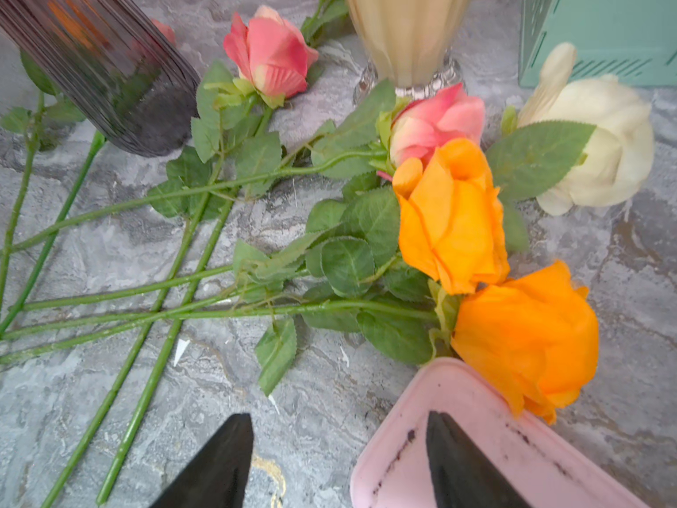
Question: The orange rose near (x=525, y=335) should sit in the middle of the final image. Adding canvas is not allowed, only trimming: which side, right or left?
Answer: left

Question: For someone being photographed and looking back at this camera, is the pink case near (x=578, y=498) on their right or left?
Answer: left

